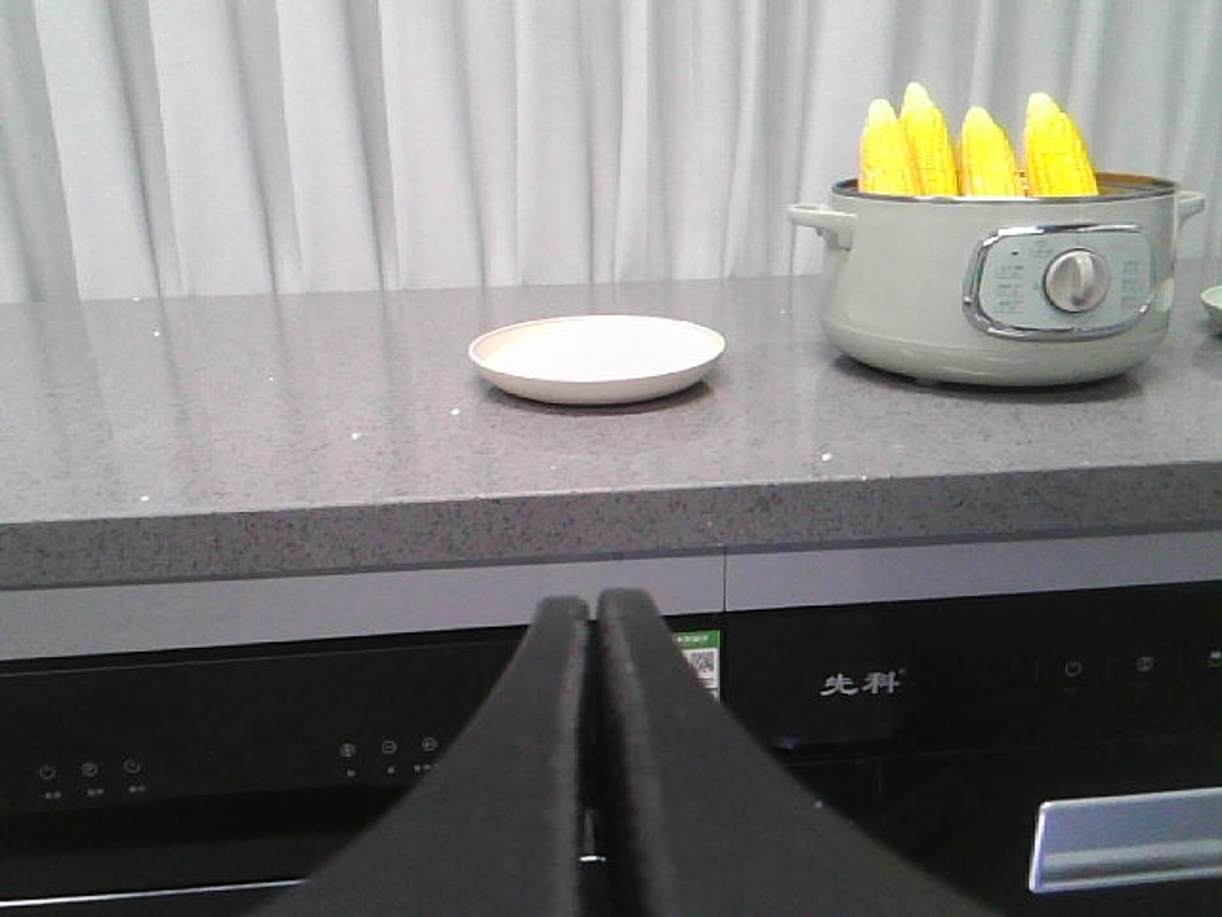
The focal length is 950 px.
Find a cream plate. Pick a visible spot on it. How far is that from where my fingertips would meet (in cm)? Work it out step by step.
Where the fingertips would meet: at (592, 657), depth ≈ 12.0 cm
Cream plate: at (579, 358), depth ≈ 77.7 cm
Forward = object depth − fingertip depth = 77.7 − 12.0 = 65.7 cm
Right of the fingertips ≈ -0.9 cm
Down from the fingertips ≈ -8.1 cm
Distance = √(forward² + right² + down²) = √(65.7² + (-0.9)² + (-8.1)²) = 66.2 cm
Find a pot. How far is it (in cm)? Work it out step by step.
Position in the image: (986, 291)
Opposite edges: (996, 198), (1000, 385)
Size in the image = √((1000 − 996)² + (385 − 198)²) = 187 px
True size ≈ 12.6 cm
Distance = focal length × true size / size in the image = 950 × 12.6 / 187 = 64.0 cm
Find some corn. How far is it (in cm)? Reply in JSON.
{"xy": [1058, 170], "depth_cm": 74.4}
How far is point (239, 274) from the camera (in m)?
1.124
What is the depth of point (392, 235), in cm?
112.4
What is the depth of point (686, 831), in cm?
6.9
